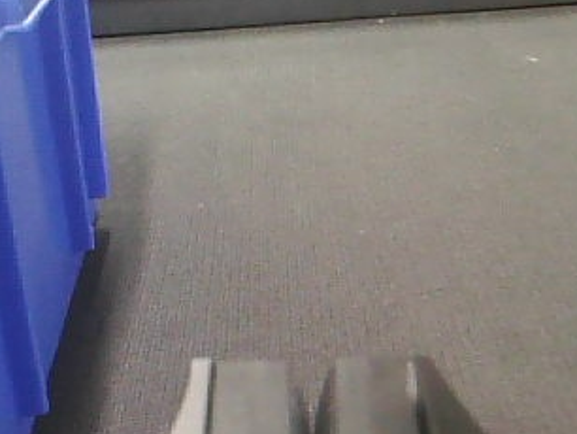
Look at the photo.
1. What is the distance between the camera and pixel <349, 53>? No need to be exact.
84 cm
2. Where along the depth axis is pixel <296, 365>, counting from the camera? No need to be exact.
39 cm
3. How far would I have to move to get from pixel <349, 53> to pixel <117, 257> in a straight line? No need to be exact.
41 cm
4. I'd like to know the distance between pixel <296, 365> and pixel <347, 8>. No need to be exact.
61 cm
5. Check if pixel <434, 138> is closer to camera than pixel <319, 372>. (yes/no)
No
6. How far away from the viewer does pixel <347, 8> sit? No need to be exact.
94 cm
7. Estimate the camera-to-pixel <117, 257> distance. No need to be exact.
50 cm
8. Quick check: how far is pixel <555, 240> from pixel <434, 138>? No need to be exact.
17 cm
